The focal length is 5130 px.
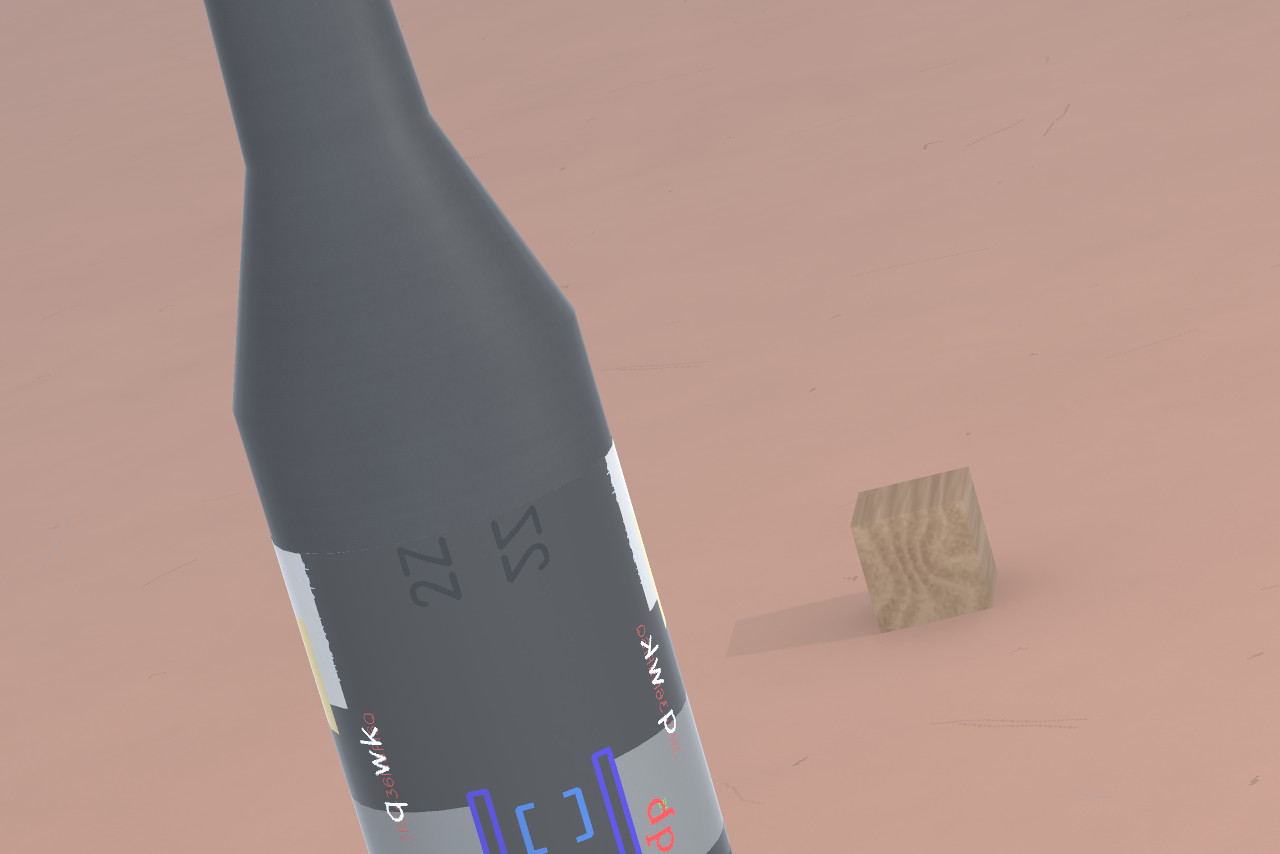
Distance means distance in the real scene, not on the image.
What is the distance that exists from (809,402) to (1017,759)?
31.9 cm

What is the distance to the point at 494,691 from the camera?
846 mm

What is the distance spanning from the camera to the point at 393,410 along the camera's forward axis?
834 millimetres

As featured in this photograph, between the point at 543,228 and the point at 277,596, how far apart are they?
1.173ft

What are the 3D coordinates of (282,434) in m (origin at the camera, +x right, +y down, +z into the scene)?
(-0.059, 0.001, 0.844)

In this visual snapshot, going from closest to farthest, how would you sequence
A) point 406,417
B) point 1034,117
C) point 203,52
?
point 406,417
point 1034,117
point 203,52

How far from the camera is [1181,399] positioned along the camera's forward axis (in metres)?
1.23

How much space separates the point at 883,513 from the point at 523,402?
0.915 feet

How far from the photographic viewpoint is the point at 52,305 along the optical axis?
1719mm

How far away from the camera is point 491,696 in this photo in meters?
0.85

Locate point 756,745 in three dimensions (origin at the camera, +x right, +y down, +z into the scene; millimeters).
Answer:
(24, 66, 1064)

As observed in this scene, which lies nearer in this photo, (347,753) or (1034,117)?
(347,753)

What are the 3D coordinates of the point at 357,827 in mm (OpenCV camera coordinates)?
(-60, 85, 1085)

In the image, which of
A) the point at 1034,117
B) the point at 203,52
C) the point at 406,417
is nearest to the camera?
the point at 406,417

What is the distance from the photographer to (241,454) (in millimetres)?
1439

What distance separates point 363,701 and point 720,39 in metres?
1.01

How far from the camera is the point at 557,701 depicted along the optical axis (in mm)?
849

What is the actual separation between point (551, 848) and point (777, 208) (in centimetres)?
71.4

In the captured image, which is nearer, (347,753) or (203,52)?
(347,753)

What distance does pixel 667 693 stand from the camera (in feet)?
2.84

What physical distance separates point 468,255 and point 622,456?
480mm

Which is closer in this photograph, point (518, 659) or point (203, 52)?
point (518, 659)

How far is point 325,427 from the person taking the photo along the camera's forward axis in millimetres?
838
